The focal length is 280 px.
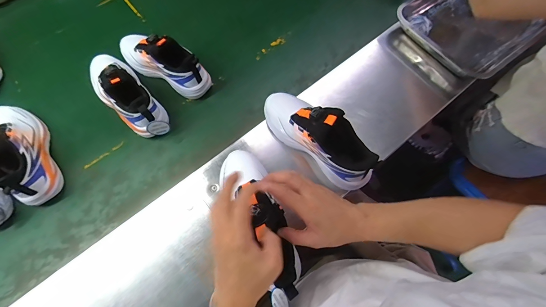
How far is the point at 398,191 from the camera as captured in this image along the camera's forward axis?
1.148 meters

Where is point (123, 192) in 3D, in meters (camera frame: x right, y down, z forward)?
(-0.324, 0.085, 0.600)

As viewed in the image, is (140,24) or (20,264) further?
(140,24)

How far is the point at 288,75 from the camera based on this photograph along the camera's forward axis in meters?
0.680

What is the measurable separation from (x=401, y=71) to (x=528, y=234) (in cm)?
50.2

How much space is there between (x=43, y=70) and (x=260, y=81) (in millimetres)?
581

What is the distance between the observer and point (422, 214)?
1.312ft

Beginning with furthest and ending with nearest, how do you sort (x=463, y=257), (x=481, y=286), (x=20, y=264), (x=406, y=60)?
1. (x=406, y=60)
2. (x=20, y=264)
3. (x=463, y=257)
4. (x=481, y=286)

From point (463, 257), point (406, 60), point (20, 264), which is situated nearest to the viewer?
point (463, 257)

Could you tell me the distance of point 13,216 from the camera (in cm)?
58.5

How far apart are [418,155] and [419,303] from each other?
3.129 ft

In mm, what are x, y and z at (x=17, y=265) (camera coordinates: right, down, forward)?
(-510, 223, 553)

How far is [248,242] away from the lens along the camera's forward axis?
0.346 metres

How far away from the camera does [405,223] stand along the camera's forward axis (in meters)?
0.399

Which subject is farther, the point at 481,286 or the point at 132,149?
the point at 132,149

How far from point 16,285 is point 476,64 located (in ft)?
3.580

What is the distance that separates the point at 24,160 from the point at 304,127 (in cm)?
54.9

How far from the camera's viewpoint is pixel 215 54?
2.416ft

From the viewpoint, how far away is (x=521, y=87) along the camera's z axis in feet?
1.971

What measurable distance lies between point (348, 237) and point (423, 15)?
61.4 centimetres

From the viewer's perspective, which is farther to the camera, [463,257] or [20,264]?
[20,264]

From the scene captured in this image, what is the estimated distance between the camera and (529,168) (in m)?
0.689

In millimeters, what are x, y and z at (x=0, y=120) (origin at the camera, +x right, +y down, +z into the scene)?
(-591, -72, 601)
